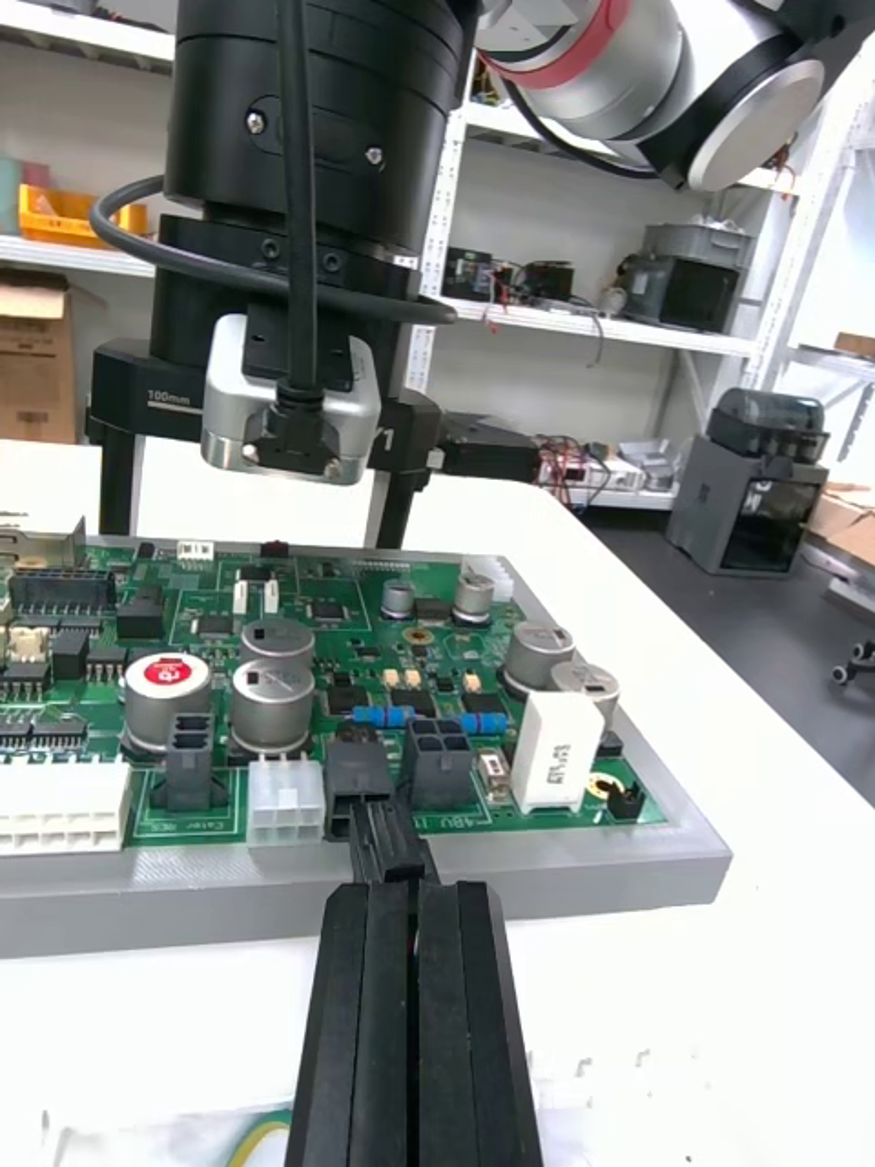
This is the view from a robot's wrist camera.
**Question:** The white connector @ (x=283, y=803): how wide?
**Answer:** 1.4 cm.

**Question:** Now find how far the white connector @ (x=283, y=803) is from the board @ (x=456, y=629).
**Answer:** 10.5 cm.

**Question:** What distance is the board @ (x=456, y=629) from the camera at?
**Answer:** 23.1 cm.

